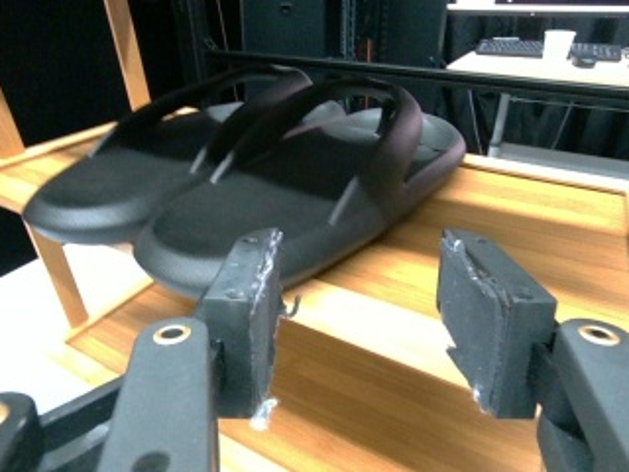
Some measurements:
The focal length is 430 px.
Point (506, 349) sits 7.2 centimetres from the camera.
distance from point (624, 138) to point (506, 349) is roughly 219.4 centimetres
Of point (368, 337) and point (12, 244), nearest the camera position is point (368, 337).
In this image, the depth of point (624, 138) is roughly 178.9 centimetres.
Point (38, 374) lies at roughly 39.9 centimetres from the camera.
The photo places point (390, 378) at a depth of 37.9 centimetres.
